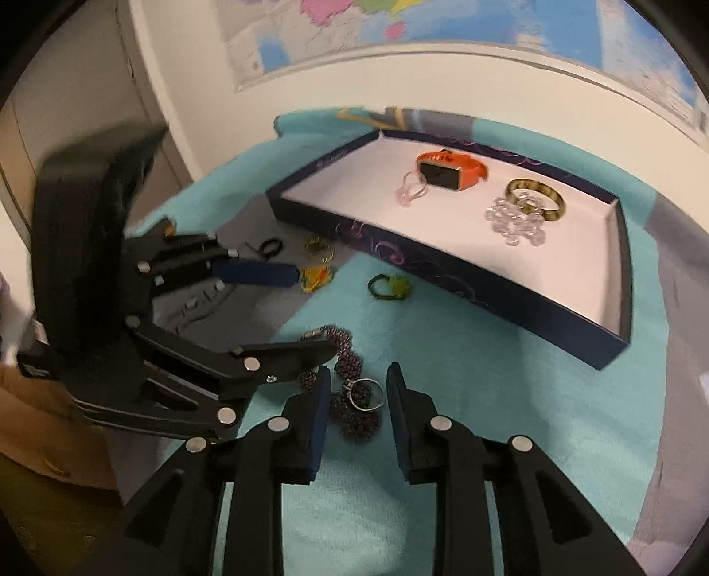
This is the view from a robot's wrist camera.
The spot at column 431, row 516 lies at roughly 90 mm from the camera.
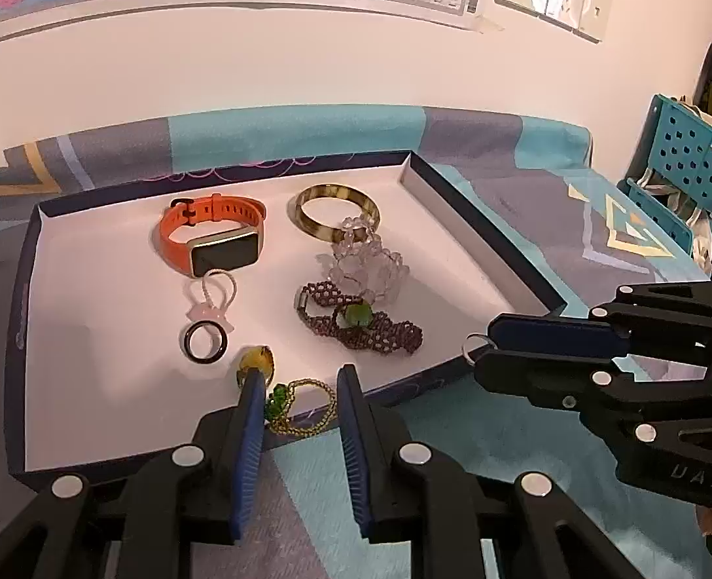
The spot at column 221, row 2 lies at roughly 241 mm from the camera.
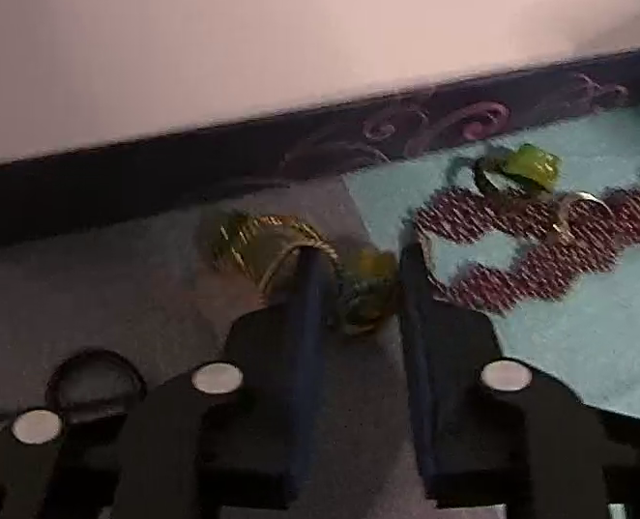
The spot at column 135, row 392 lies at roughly 121 mm from the camera.
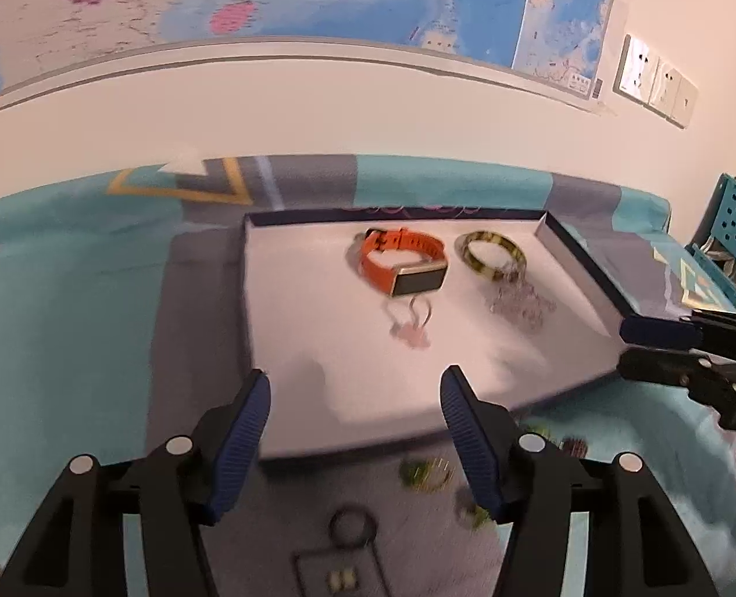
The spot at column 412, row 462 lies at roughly 173 mm from the camera.
